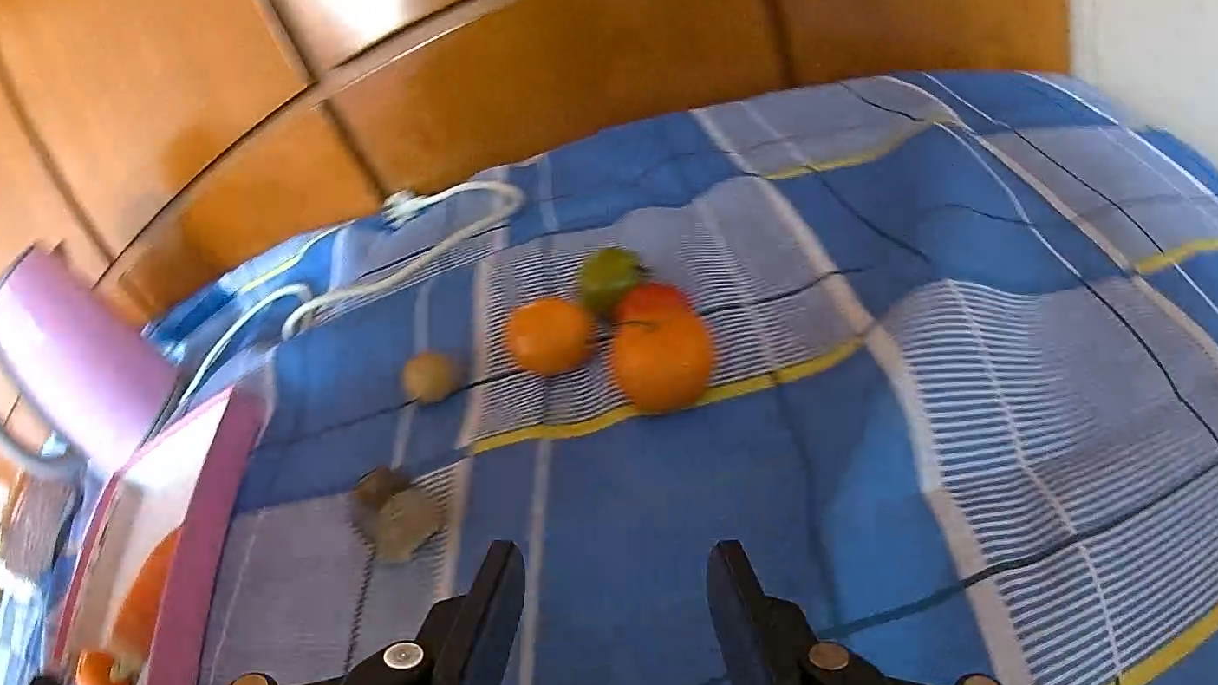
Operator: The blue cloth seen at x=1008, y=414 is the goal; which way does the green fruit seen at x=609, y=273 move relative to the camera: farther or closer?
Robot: closer
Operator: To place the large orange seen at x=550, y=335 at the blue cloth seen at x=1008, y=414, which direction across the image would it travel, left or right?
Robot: right
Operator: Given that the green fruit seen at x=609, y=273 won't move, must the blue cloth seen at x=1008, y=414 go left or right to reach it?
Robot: left
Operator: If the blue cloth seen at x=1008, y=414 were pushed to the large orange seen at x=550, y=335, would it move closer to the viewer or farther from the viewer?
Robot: farther
